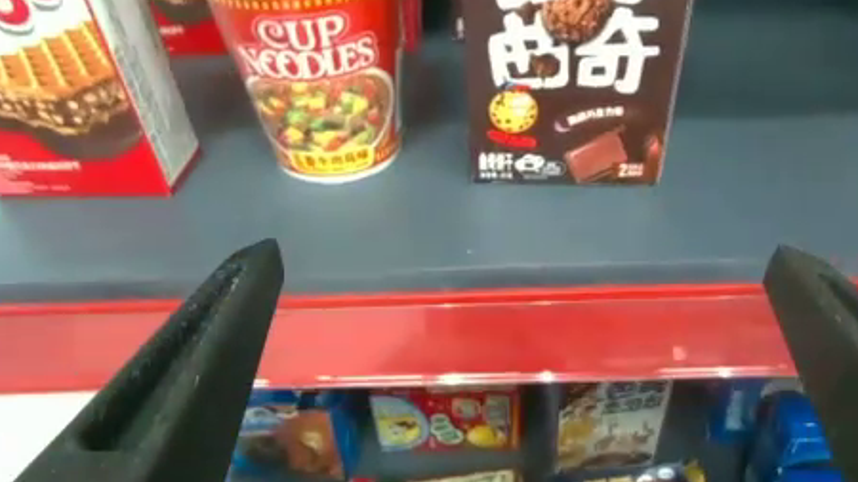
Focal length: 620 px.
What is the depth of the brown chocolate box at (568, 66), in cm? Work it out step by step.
Actual span ≈ 8.6 cm
Opposite edges: (466, 66), (679, 66)
Apparent span = 679 − 466 = 213 px
Distance = focal length × actual span ÷ apparent span = 620 × 8.6 ÷ 213 = 25.0 cm
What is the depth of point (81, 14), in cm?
23.9
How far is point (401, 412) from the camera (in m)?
0.62
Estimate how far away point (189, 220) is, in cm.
28.0
